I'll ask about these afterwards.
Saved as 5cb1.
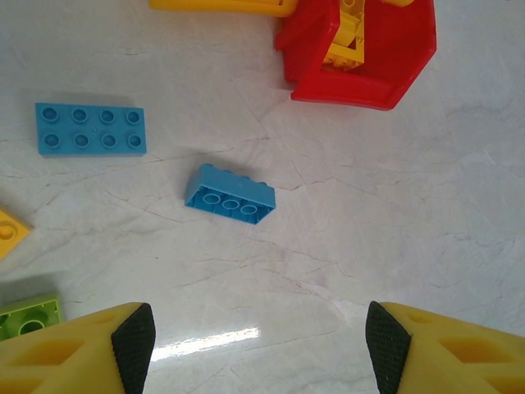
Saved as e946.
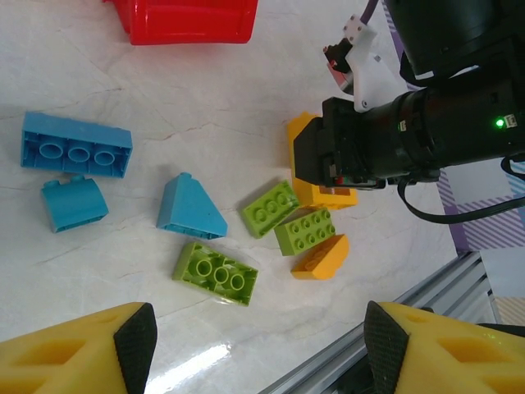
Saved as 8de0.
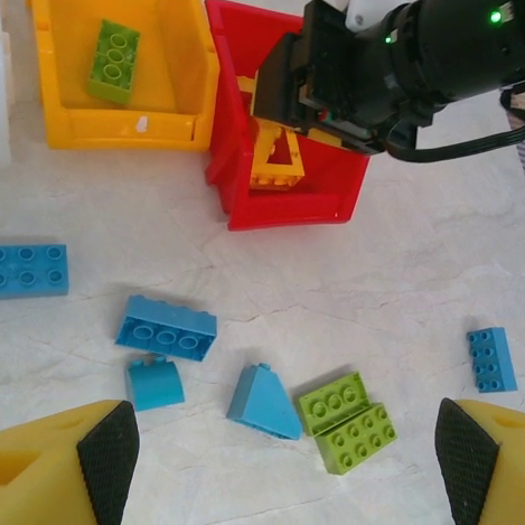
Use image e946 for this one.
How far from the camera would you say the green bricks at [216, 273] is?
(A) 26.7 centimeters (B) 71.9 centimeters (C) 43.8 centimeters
A

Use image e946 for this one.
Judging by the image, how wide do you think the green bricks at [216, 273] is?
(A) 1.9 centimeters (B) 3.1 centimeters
B

